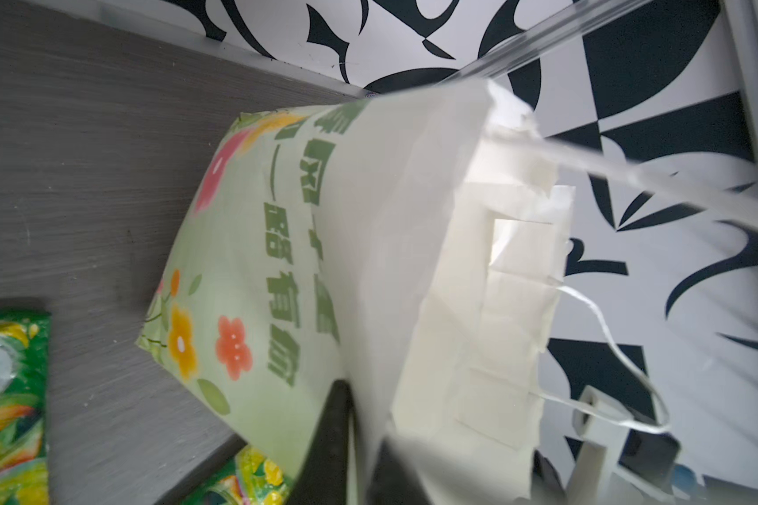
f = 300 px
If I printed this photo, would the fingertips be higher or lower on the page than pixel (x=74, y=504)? Higher.
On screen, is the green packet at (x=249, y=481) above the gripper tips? No.
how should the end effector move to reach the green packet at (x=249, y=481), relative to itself Left 0.098 metres, down 0.246 metres, forward 0.093 metres.
